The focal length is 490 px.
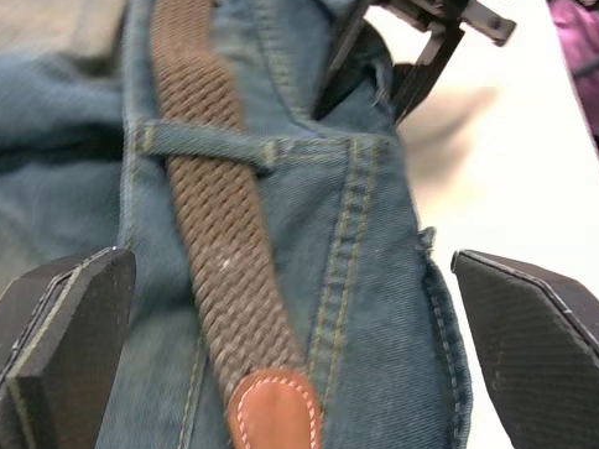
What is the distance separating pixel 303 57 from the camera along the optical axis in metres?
0.253

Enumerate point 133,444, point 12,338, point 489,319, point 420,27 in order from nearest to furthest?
point 12,338
point 489,319
point 133,444
point 420,27

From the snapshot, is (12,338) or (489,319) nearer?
(12,338)

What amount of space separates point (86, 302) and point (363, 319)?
13.8 centimetres

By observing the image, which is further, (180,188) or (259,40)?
(259,40)

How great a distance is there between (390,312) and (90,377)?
144mm

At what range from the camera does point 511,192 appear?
10.67 inches

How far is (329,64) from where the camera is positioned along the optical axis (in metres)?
0.235

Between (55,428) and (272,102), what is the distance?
0.194 m

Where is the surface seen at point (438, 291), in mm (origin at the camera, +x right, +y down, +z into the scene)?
(57, 27, 202)

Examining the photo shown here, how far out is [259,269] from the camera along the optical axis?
184 millimetres

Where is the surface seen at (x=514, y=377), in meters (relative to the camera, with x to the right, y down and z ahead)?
(0.036, 0.026, 0.082)

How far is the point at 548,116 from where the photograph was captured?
0.317 metres

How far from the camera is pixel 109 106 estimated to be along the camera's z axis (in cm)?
19.9

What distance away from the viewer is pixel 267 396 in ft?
0.529

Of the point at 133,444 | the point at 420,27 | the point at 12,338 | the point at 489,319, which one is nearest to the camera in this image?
the point at 12,338

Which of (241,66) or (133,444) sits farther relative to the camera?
(241,66)

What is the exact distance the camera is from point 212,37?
0.793ft

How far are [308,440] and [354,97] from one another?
0.161 meters

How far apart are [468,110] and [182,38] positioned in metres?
0.177

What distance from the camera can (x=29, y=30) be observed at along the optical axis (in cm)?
21.4

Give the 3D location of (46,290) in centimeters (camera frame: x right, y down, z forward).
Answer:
(-3.7, 1.0, 6.9)

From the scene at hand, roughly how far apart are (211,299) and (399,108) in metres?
0.138
